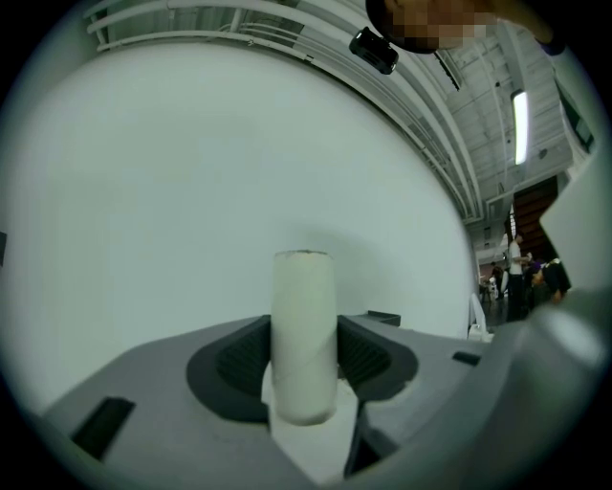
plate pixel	Can't see any plate
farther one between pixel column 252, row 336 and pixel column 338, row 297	pixel column 338, row 297
